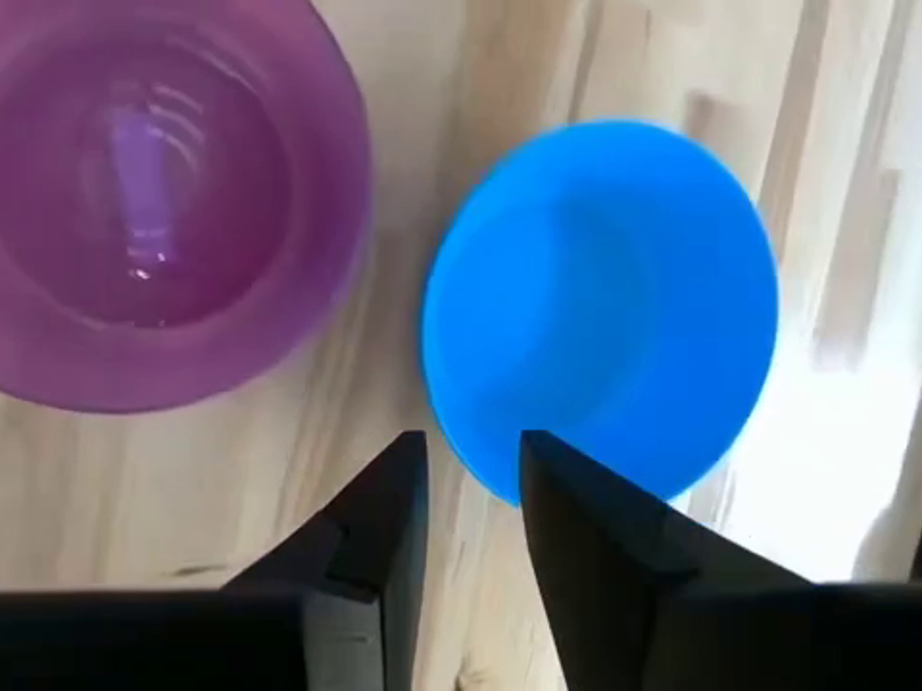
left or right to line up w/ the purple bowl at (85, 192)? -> left
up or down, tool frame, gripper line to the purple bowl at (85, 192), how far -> up 35 millimeters
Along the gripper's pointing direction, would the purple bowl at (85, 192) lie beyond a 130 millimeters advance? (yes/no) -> no
